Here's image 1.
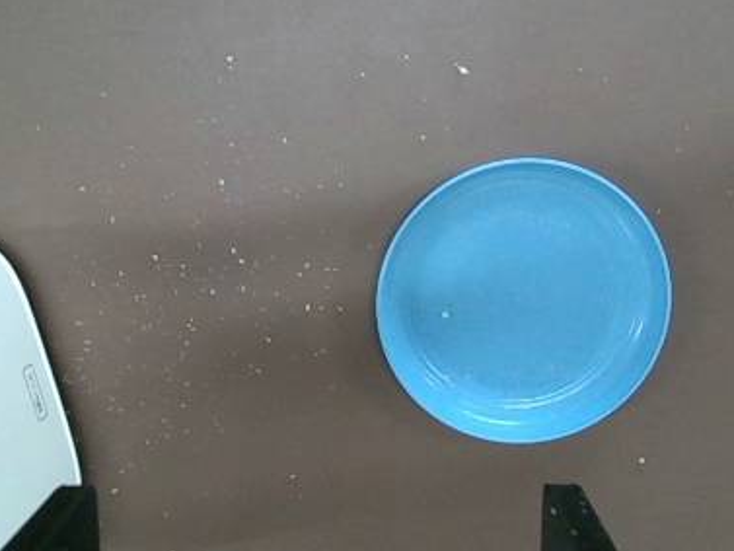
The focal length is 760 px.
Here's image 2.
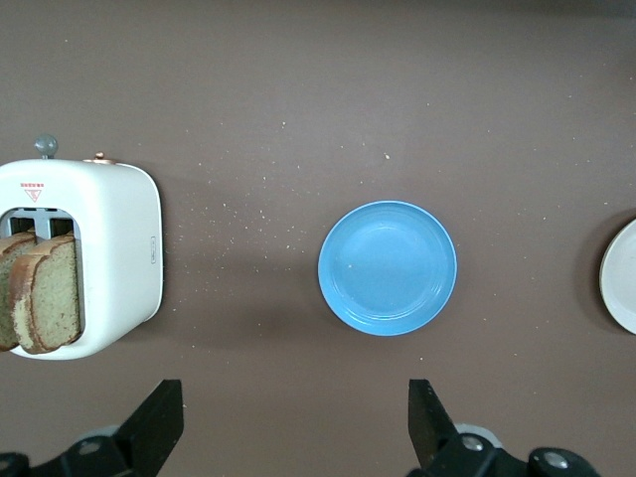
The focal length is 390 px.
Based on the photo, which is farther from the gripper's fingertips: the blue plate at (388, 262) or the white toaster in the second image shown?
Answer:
The blue plate.
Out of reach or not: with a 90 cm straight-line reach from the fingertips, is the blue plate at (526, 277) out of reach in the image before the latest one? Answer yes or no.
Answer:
No.
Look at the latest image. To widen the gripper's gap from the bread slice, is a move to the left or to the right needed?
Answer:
Right.
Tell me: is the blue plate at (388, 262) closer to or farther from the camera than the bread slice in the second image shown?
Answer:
Farther.
